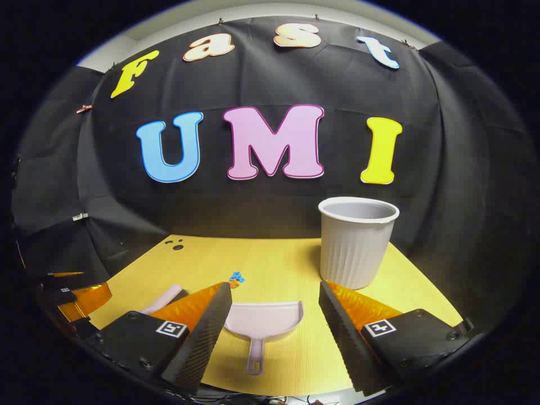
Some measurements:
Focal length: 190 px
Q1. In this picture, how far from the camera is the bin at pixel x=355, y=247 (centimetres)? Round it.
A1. 37 cm or so.

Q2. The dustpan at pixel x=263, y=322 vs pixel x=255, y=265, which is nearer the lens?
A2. The dustpan at pixel x=263, y=322, by the look of it.

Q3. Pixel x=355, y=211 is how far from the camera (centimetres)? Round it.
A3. Depth: 51 cm.

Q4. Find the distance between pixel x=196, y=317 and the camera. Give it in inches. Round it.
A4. Around 3 in.

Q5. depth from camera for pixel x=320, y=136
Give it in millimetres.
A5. Roughly 597 mm.

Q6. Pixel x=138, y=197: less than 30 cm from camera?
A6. No

